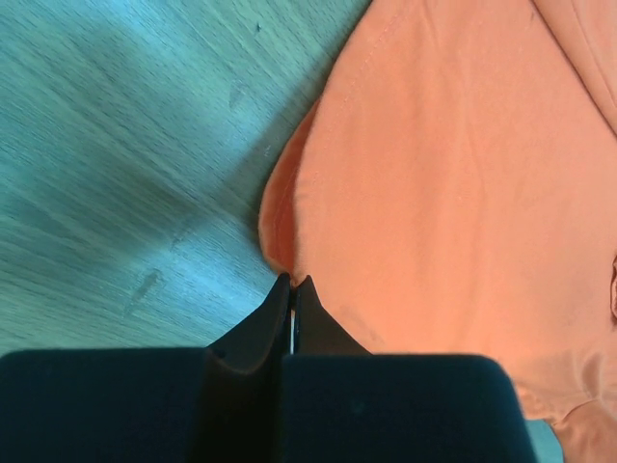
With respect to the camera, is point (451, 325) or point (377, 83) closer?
point (377, 83)

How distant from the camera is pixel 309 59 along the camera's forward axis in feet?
0.521

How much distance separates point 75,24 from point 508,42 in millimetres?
208

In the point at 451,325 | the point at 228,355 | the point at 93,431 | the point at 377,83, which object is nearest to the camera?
the point at 93,431

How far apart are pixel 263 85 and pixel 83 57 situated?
0.209ft

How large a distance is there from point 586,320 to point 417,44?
396 mm

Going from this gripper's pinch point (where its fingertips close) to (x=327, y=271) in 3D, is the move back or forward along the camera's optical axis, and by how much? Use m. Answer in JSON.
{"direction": "forward", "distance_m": 0.054}

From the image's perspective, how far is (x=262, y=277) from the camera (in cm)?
19.0

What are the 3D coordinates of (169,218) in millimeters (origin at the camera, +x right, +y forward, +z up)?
(-59, 156, 8)

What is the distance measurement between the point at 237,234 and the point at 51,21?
0.100 m

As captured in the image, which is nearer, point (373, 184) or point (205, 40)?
point (205, 40)

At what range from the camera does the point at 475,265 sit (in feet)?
0.888

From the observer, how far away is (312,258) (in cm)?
19.4

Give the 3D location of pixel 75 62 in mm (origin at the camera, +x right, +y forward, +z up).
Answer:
(-77, 122, 57)

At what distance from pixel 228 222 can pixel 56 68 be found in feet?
0.270

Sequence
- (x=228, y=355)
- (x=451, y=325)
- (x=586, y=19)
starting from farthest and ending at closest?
(x=451, y=325) → (x=586, y=19) → (x=228, y=355)

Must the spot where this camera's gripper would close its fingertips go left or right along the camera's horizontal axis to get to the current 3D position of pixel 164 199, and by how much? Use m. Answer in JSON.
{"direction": "left", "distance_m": 0.054}

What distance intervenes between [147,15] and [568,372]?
518 millimetres

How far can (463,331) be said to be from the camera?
0.295m

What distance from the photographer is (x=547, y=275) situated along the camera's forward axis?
1.082ft

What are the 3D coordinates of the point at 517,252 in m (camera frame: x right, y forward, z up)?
(0.160, 0.291, -0.012)

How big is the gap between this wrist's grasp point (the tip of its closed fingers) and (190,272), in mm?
53

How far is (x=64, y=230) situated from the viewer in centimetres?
13.9

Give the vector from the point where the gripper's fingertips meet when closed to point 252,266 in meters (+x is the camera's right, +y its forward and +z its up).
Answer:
(-0.023, 0.035, 0.002)

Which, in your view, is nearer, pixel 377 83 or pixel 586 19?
pixel 377 83

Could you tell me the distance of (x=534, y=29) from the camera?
0.212 meters

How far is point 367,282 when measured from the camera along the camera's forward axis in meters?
0.223
